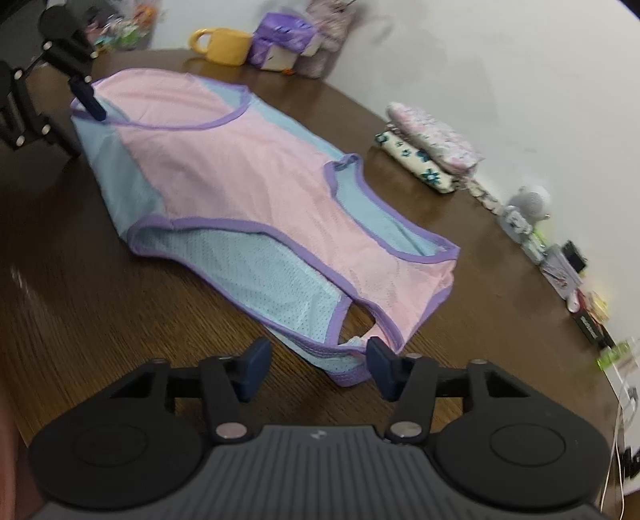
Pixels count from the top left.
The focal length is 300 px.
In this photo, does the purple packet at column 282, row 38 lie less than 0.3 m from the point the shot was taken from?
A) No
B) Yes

A

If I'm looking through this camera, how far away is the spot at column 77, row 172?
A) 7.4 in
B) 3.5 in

A

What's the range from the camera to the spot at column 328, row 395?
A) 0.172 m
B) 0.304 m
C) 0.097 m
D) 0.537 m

A

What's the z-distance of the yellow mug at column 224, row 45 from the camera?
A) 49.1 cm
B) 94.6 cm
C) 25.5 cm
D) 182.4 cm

A

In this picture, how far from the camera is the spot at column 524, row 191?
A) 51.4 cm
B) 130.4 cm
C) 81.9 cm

A

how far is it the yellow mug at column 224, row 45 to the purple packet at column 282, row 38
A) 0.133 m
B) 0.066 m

A

